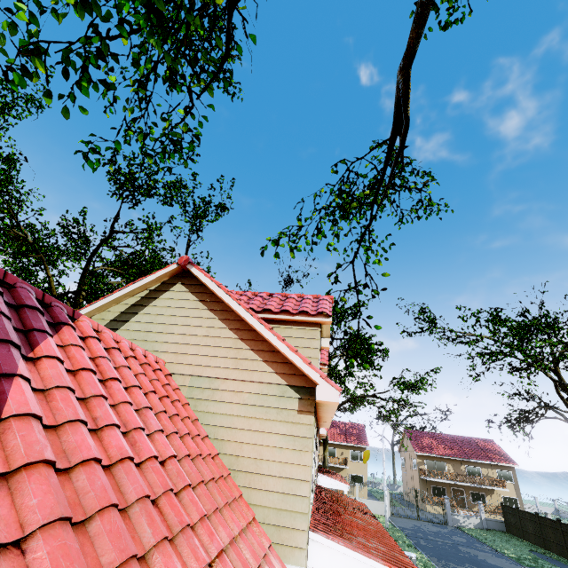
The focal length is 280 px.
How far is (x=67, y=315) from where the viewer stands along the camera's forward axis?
14.2ft

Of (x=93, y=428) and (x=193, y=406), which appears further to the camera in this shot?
(x=193, y=406)

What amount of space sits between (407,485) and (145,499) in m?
56.3

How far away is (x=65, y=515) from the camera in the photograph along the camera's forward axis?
198 centimetres

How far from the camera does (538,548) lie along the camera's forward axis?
2445 centimetres

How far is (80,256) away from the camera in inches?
1270

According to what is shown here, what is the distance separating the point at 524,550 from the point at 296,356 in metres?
32.7

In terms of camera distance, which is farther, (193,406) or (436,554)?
(436,554)

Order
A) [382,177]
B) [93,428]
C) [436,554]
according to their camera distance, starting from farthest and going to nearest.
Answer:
1. [436,554]
2. [382,177]
3. [93,428]

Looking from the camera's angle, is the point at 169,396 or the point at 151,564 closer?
the point at 151,564

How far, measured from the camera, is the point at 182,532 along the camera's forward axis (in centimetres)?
307

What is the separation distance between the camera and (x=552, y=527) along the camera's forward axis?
23781 mm

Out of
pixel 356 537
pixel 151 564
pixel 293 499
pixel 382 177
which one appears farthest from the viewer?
pixel 382 177

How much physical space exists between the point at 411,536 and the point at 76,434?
1243 inches

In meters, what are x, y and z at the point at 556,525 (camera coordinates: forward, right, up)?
(23.36, 22.45, -19.89)

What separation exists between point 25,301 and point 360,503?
1299 centimetres

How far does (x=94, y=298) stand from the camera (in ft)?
65.2

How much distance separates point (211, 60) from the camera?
22.0 feet

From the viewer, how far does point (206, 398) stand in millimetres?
6543

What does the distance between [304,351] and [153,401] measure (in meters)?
3.71

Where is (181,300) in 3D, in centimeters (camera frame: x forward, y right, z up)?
(796, -287, -46)

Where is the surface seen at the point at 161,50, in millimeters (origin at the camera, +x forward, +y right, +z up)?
(5637, -2440, 4641)

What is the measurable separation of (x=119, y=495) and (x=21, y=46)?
727cm
